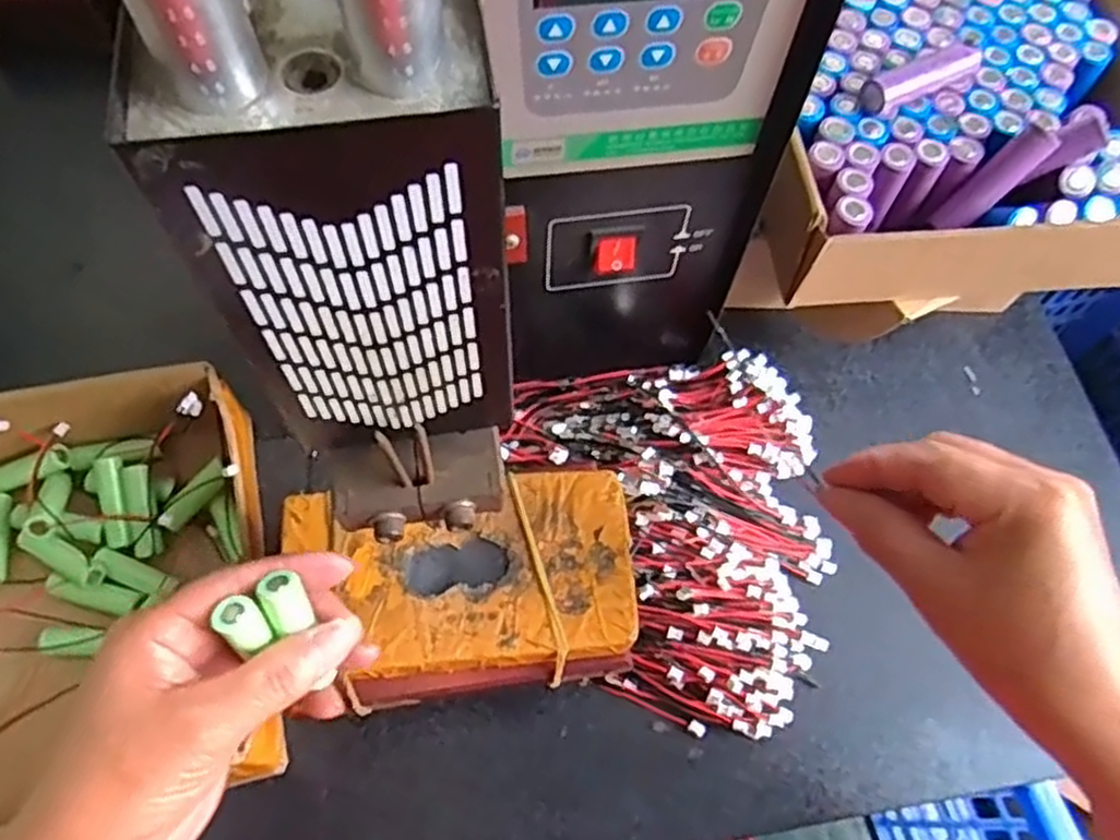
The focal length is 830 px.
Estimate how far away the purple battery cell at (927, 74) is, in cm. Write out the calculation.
Edge pixels: (859, 105), (981, 53)
Real span ≈ 6.7 cm
Span in pixels = sqrt((981 - 859)^2 + (105 - 53)^2) = 133 px
Distance from the camera = focal length * real span / span in pixels = 830 * 6.7 / 133 = 41.8 cm
